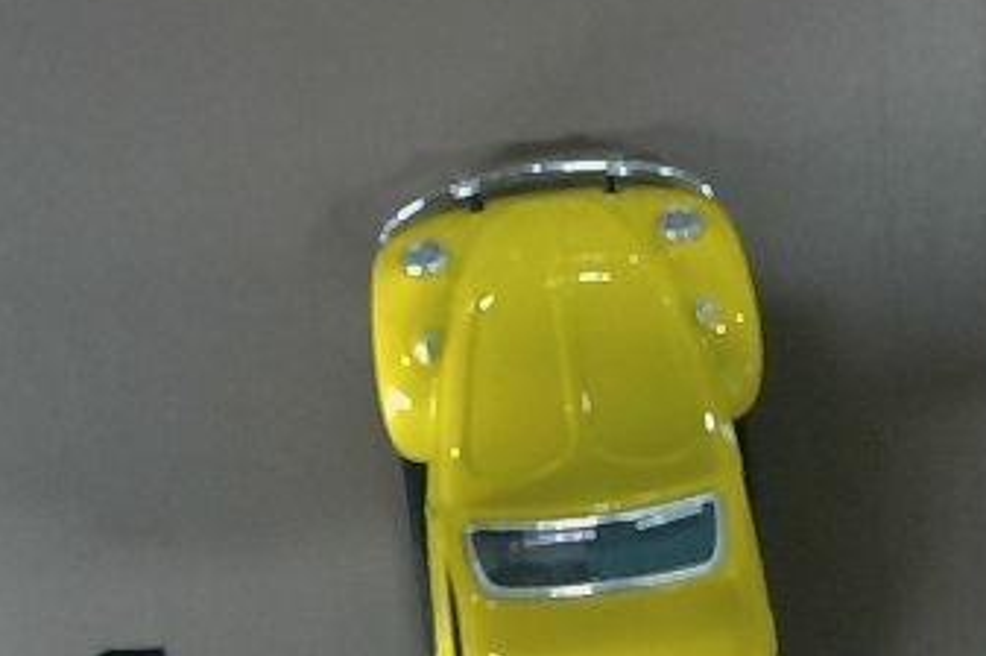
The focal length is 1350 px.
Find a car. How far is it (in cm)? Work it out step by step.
Position in the image: (563, 306)
Edge pixels: (426, 547), (753, 516)
Apparent span = sqrt((753 - 426)**2 + (547 - 516)**2) = 328 px
True span ~ 3.8 cm
Depth = focal length * true span / apparent span = 1350 * 3.8 / 328 = 15.6 cm
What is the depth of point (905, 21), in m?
0.182
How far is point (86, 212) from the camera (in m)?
0.184
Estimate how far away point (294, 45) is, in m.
0.181
